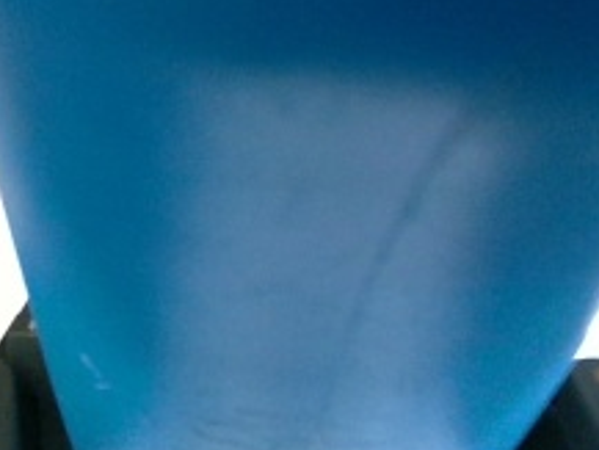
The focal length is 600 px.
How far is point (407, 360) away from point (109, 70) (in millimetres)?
39

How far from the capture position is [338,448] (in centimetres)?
6.8

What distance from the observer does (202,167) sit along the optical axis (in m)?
0.045

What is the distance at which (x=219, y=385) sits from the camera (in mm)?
60

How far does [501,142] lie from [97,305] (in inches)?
1.46

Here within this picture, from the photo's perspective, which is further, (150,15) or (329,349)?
(329,349)

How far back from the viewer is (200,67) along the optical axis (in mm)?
39

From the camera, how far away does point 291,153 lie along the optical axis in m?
0.044

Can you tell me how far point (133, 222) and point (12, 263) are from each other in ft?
0.800

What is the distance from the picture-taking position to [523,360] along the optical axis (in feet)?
0.213

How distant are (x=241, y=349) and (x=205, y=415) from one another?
1.1 centimetres

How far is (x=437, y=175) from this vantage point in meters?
0.046

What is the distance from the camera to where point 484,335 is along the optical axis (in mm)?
60

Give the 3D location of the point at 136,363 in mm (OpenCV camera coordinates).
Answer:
(-17, 14, 59)

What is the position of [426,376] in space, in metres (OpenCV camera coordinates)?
(0.012, 0.015, 0.062)

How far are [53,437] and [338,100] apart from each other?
2.32 inches

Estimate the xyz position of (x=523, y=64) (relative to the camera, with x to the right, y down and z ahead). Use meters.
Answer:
(0.014, -0.010, 0.041)

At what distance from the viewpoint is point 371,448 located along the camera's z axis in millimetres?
69
